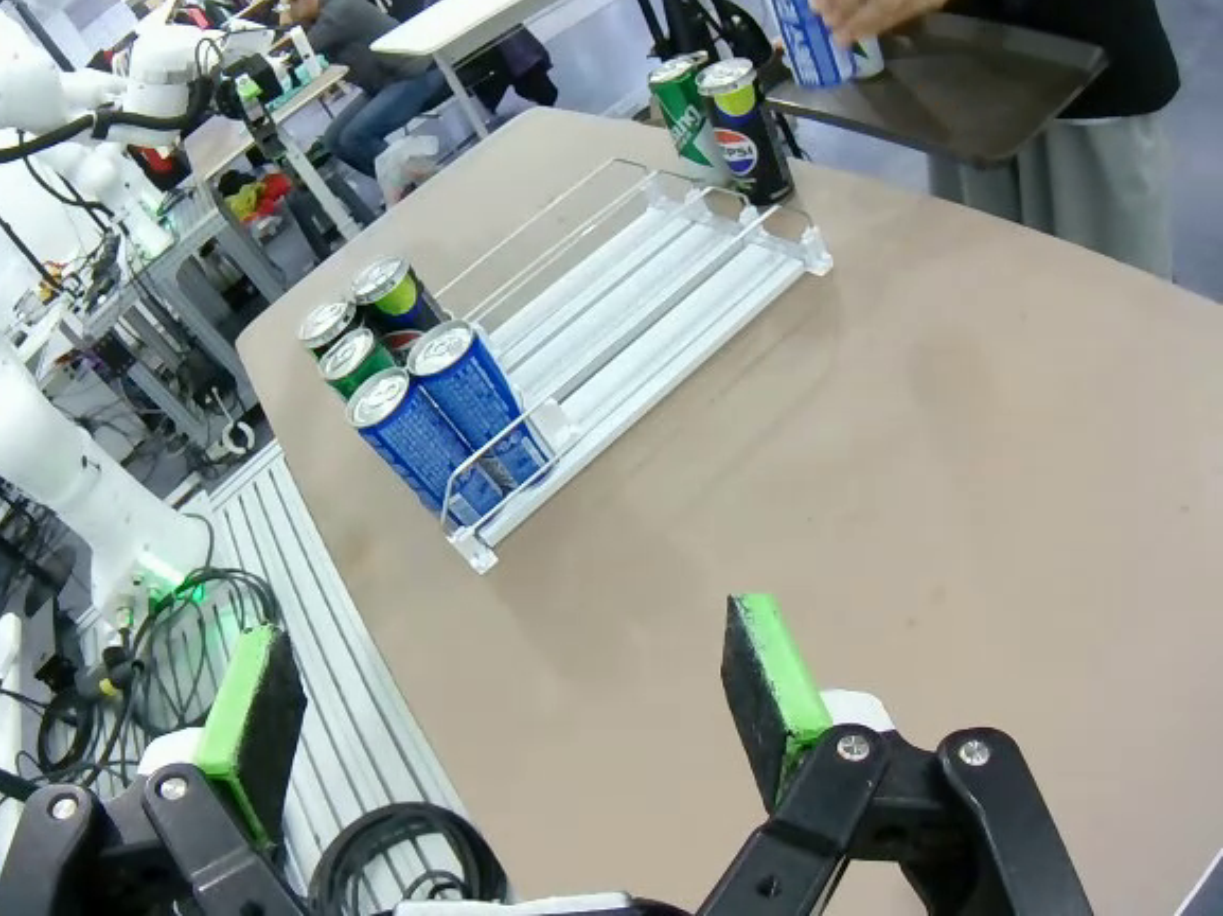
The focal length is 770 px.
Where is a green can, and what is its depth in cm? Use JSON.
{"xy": [359, 355], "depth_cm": 55.5}
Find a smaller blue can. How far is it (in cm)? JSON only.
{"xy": [391, 412], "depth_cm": 49.1}
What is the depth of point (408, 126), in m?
2.923
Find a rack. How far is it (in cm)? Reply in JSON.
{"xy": [598, 316], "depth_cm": 68.6}
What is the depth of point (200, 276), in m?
2.712
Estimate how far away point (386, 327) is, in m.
0.632
